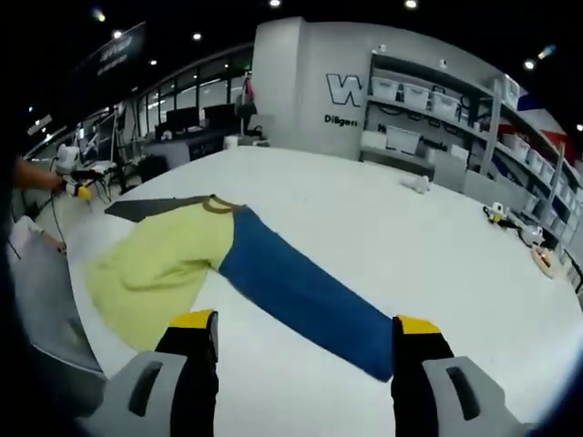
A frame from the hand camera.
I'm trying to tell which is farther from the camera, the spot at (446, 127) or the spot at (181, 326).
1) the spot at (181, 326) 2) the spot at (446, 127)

2

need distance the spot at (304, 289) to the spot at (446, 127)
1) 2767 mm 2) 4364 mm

1

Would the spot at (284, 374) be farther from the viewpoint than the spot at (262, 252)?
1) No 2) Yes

1

